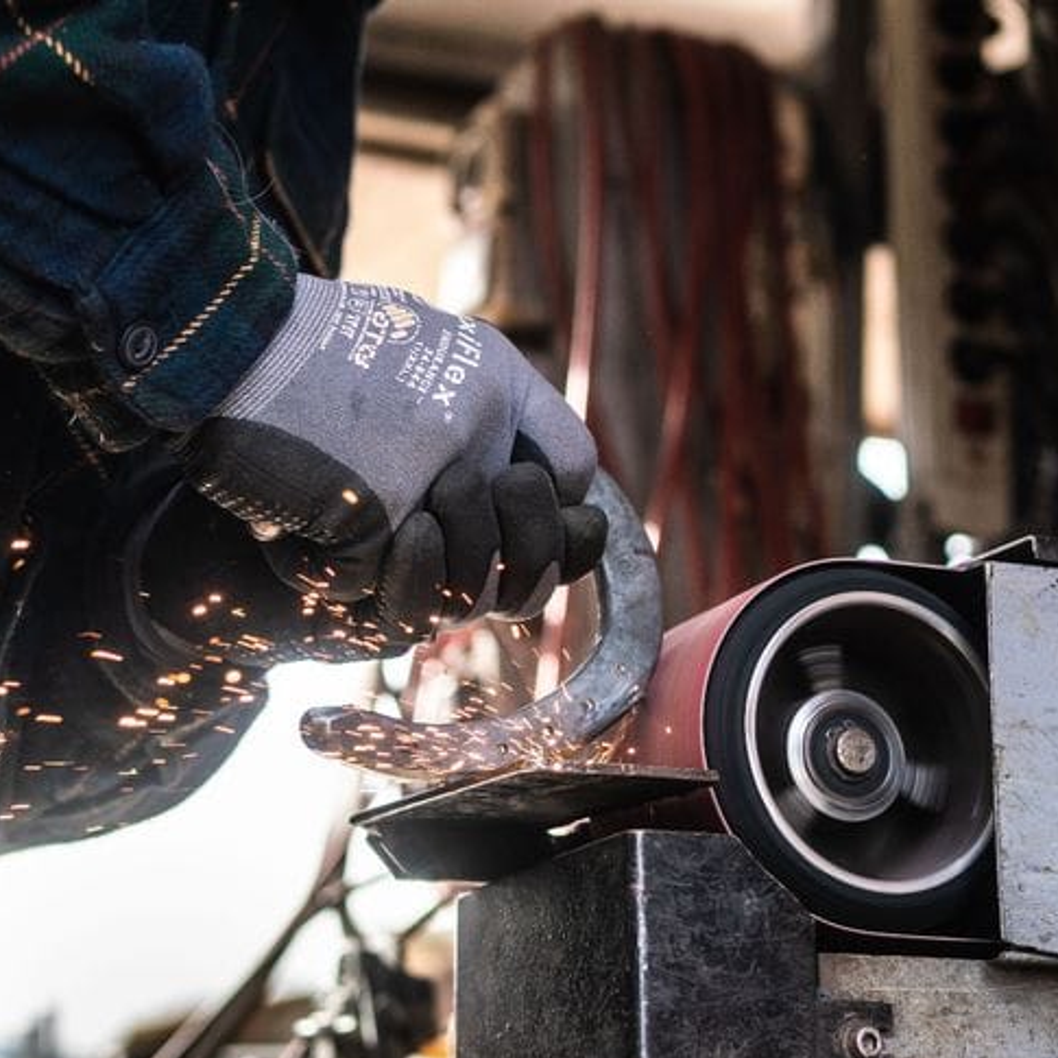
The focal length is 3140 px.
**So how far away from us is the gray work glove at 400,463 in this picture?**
roughly 108.3 centimetres

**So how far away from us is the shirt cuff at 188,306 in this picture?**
roughly 103.3 centimetres

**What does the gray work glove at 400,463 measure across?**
roughly 10.8 centimetres

